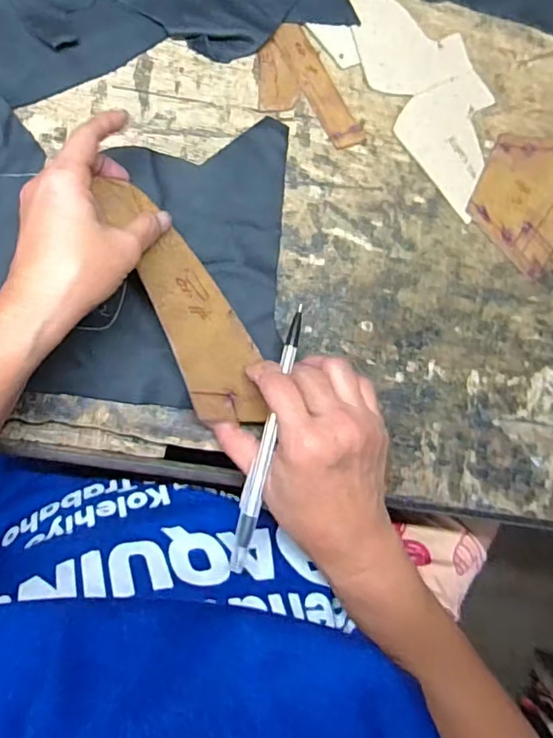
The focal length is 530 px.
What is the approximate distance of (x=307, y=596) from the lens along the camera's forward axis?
1.131 ft

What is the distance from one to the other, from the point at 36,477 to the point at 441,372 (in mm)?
312

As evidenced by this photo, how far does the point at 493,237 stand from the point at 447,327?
7.7cm

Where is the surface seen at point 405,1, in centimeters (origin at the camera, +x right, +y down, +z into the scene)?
(10.0, -28.7, 38.7)

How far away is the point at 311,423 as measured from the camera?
0.985 ft

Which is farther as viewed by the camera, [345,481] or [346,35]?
[346,35]

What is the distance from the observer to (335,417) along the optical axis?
0.307 metres

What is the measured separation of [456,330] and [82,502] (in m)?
0.291

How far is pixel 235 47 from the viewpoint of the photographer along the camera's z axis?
354 mm

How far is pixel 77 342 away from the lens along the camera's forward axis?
1.111 ft

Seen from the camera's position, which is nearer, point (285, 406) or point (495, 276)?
point (285, 406)

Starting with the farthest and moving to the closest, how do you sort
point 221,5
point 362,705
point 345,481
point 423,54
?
1. point 423,54
2. point 221,5
3. point 345,481
4. point 362,705

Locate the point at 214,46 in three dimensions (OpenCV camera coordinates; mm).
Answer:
(-44, -235, 350)

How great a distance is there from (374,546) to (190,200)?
0.789ft

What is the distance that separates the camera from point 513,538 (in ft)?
4.422

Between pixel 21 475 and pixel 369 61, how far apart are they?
416 mm

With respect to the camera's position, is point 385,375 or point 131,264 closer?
point 131,264

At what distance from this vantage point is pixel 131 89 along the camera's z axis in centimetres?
34.4

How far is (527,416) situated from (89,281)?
0.320 m

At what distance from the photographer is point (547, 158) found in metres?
0.407

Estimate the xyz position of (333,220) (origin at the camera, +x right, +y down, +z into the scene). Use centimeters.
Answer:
(3.9, -11.0, 38.0)

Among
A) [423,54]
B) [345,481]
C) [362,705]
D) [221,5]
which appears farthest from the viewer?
[423,54]

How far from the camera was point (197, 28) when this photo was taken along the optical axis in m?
0.343
